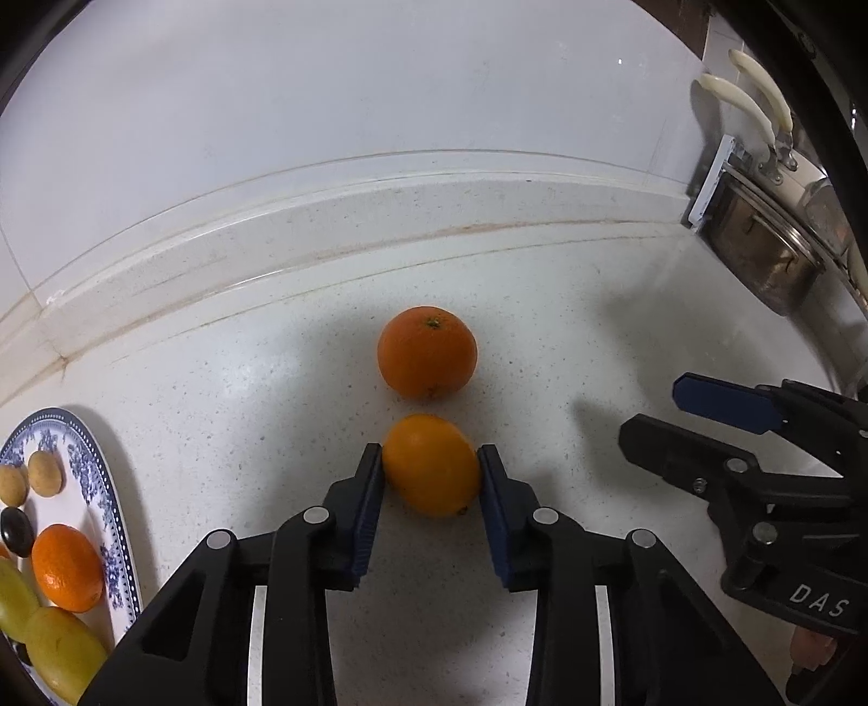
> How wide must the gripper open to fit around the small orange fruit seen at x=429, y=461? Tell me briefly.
Side to side, the width of the small orange fruit seen at x=429, y=461 is about 36mm.
